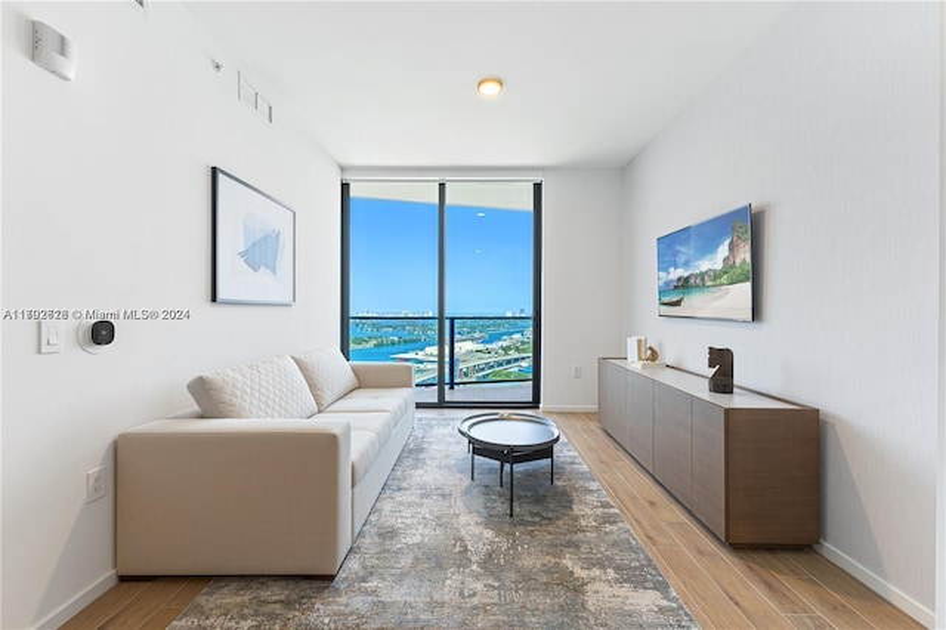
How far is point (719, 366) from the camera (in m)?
2.381
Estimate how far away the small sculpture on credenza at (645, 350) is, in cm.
363.3
